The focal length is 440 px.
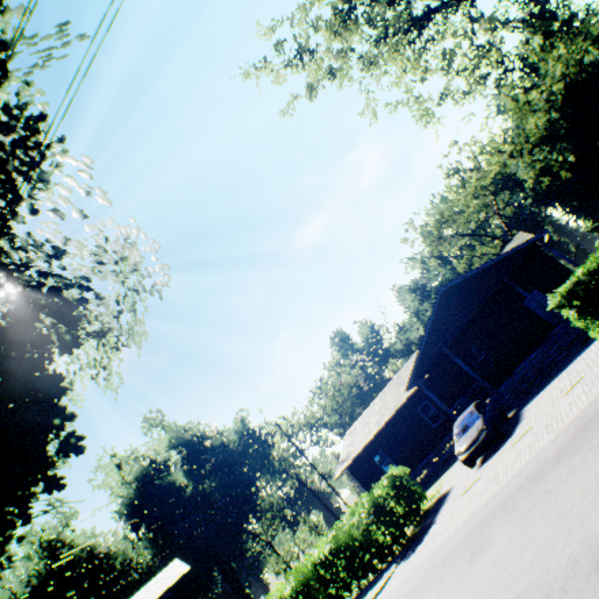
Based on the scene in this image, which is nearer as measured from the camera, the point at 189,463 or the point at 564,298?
the point at 564,298

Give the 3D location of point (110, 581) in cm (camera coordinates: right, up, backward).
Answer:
(-2807, -4213, -6710)

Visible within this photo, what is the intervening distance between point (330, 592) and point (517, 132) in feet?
172

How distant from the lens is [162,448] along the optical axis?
78.5m

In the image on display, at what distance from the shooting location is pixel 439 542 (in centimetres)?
1279

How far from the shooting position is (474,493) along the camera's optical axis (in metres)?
13.6

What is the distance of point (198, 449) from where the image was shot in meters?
78.8

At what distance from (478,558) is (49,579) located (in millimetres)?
74177

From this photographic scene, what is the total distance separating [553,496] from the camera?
804 centimetres

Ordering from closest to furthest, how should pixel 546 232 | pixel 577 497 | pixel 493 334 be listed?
pixel 577 497
pixel 546 232
pixel 493 334

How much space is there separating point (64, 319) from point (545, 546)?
1085 centimetres

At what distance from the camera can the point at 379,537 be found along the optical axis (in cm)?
1828

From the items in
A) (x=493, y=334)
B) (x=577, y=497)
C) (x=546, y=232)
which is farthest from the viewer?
(x=493, y=334)

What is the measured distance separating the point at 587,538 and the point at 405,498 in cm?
1463

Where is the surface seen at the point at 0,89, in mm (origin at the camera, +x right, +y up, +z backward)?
(-6257, 4422, -9131)

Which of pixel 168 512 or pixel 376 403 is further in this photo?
pixel 168 512

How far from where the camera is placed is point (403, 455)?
30505 millimetres

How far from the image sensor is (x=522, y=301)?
26805 millimetres

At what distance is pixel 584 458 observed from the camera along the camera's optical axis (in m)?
8.16

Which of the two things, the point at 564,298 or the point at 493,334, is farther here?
the point at 493,334

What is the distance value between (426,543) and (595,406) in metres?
7.12

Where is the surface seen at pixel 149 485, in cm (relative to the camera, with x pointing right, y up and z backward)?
(-2326, -2878, -6914)

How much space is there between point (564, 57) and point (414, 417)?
39222 mm
